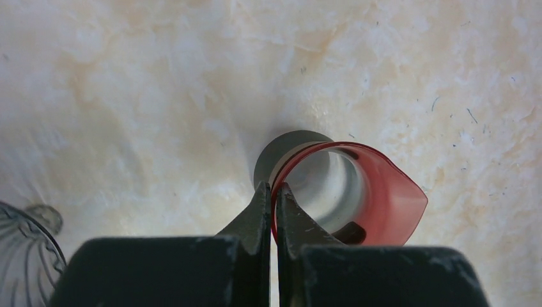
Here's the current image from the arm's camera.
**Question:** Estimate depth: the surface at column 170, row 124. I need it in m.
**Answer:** 0.238 metres

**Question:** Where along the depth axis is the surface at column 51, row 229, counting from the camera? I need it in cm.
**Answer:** 23.2 centimetres

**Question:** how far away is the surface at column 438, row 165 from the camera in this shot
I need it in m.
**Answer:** 0.316 metres

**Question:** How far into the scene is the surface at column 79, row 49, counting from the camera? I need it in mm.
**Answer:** 212 millimetres

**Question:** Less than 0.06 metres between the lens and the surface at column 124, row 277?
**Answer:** yes

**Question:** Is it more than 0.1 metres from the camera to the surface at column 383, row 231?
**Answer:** yes

